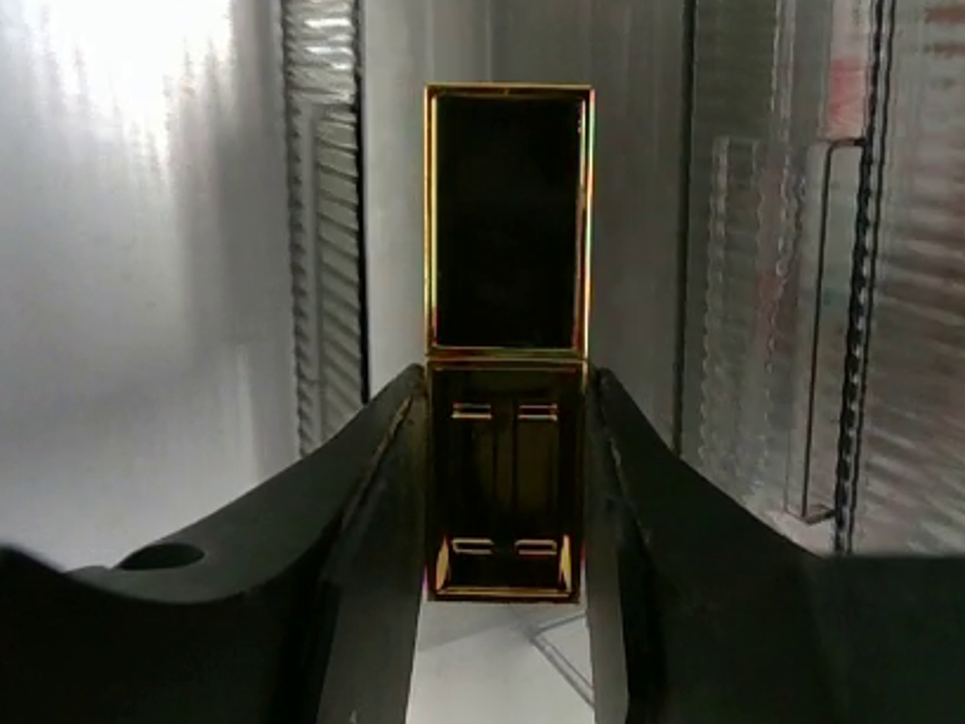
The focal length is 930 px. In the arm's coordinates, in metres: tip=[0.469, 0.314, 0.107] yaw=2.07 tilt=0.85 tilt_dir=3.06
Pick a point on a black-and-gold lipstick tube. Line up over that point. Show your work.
Black-and-gold lipstick tube: pixel (508, 222)
Spot straight below the gripper: (348, 297)
Error right in the image ~ -0.009 m, ignoring height (the point only appears right of the landing spot because of the viewpoint)
Error up in the image ~ 0.029 m
Image right, in the arm's axes = (cos(yaw), sin(yaw)) = (cos(2.07), sin(2.07)) = (-0.479, 0.878)
Image up, in the arm's axes = (-sin(yaw), cos(yaw)) = (-0.878, -0.479)
Move = error right * image right + error up * image up = -0.009 * (-0.479, 0.878) + 0.029 * (-0.878, -0.479) = (-0.021, -0.022) m
Target = tip + move = (0.469, 0.314) + (-0.021, -0.022) = (0.448, 0.292) m
Distance to move = sqrt((-0.021)**2 + (-0.022)**2) = 0.030 m
Already lined up (within 0.02 m)? 0.030 >= 0.02, so no
